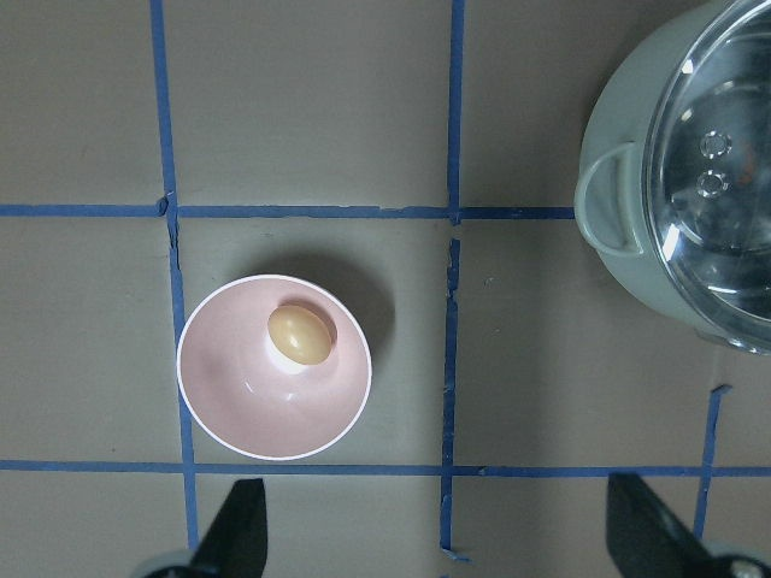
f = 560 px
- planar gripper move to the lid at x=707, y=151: 0.224 m to the right and 0.132 m up
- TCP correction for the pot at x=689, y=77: 0.161 m to the right and 0.162 m up
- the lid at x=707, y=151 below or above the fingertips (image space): above
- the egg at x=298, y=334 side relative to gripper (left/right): left
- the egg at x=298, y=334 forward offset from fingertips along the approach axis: 0.293 m
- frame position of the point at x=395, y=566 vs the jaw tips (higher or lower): lower
